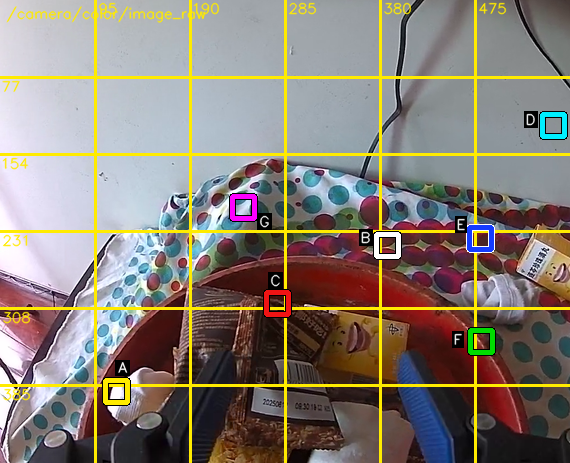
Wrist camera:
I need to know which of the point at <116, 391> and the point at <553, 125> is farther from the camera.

The point at <553, 125>.

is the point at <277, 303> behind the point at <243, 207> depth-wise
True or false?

False.

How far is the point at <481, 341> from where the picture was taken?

0.216m.

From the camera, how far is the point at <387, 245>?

0.355m.

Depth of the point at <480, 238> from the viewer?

0.338m.

